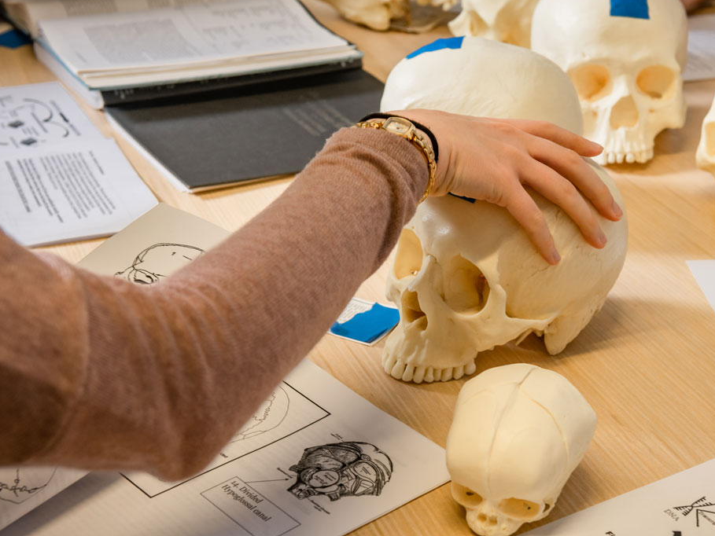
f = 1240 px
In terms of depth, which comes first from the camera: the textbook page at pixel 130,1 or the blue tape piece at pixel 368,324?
The blue tape piece is closest.
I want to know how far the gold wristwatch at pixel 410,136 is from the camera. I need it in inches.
Estimated at 26.9 in.
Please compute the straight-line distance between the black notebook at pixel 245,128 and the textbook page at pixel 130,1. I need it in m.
It's about 0.288 m.
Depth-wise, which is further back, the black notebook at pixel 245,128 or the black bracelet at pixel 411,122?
That's the black notebook.
